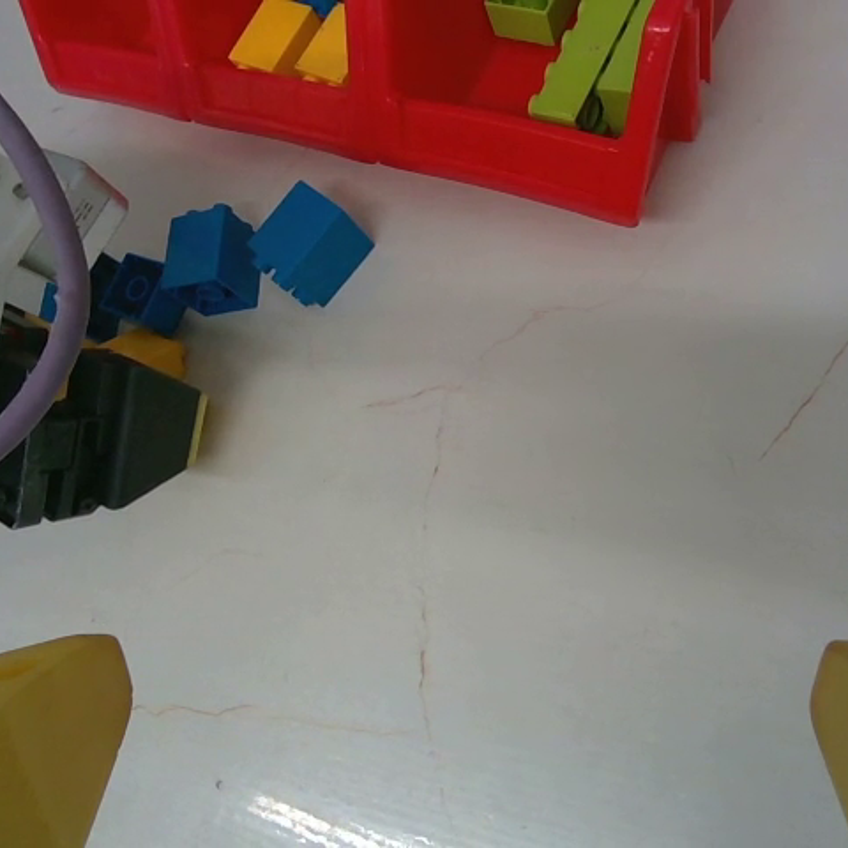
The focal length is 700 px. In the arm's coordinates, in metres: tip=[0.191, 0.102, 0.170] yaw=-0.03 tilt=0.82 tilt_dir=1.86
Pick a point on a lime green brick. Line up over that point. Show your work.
Lime green brick: pixel (564, 101)
Going straight down, the gripper lands at: (620, 653)
Gap right in the picture ≈ -0.004 m
Gap up in the picture ≈ 0.204 m
Picture right, in the arm's axes = (cos(yaw), sin(yaw)) = (cos(-0.03), sin(-0.03)) = (1.000, -0.030)
Picture up, in the arm's axes = (-sin(yaw), cos(yaw)) = (0.030, 1.000)
Move = gap right × picture right + gap up × picture up = -0.004 × (1.000, -0.030) + 0.204 × (0.030, 1.000) = (0.002, 0.204) m
New position = tip + move = (0.191, 0.102) + (0.002, 0.204) = (0.193, 0.306) m
Distance to move = √(0.002² + 0.204²) = 0.204 m
Lined up before the move (within 0.02 m)? 0.204 ≥ 0.02, so no
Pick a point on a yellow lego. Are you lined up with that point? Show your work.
Yellow lego: pixel (265, 30)
Going straight down, the gripper lands at: (620, 653)
Gap right in the picture ≈ -0.149 m
Gap up in the picture ≈ 0.290 m
Picture right, in the arm's axes = (cos(yaw), sin(yaw)) = (cos(-0.03), sin(-0.03)) = (1.000, -0.030)
Picture up, in the arm's axes = (-sin(yaw), cos(yaw)) = (0.030, 1.000)
Move = gap right × picture right + gap up × picture up = -0.149 × (1.000, -0.030) + 0.290 × (0.030, 1.000) = (-0.140, 0.294) m
New position = tip + move = (0.191, 0.102) + (-0.140, 0.294) = (0.051, 0.396) m
Distance to move = √((-0.140)² + 0.294²) = 0.326 m
Lined up (within 0.02 m)? 0.326 ≥ 0.02, so no
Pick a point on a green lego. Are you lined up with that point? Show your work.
Green lego: pixel (615, 83)
Going straight down, the gripper lands at: (620, 653)
Gap right in the picture ≈ 0.016 m
Gap up in the picture ≈ 0.207 m
Picture right, in the arm's axes = (cos(yaw), sin(yaw)) = (cos(-0.03), sin(-0.03)) = (1.000, -0.030)
Picture up, in the arm's axes = (-sin(yaw), cos(yaw)) = (0.030, 1.000)
Move = gap right × picture right + gap up × picture up = 0.016 × (1.000, -0.030) + 0.207 × (0.030, 1.000) = (0.022, 0.207) m
New position = tip + move = (0.191, 0.102) + (0.022, 0.207) = (0.213, 0.309) m
Distance to move = √(0.022² + 0.207²) = 0.208 m
Lined up (within 0.02 m)? 0.208 ≥ 0.02, so no
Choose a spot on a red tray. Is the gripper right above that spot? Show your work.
Red tray: pixel (439, 89)
Going straight down, the gripper lands at: (620, 653)
Gap right in the picture ≈ -0.059 m
Gap up in the picture ≈ 0.233 m
Picture right, in the arm's axes = (cos(yaw), sin(yaw)) = (cos(-0.03), sin(-0.03)) = (1.000, -0.030)
Picture up, in the arm's axes = (-sin(yaw), cos(yaw)) = (0.030, 1.000)
Move = gap right × picture right + gap up × picture up = -0.059 × (1.000, -0.030) + 0.233 × (0.030, 1.000) = (-0.052, 0.235) m
New position = tip + move = (0.191, 0.102) + (-0.052, 0.235) = (0.139, 0.337) m
Distance to move = √((-0.052)² + 0.235²) = 0.241 m
Lined up (within 0.02 m)? 0.241 ≥ 0.02, so no
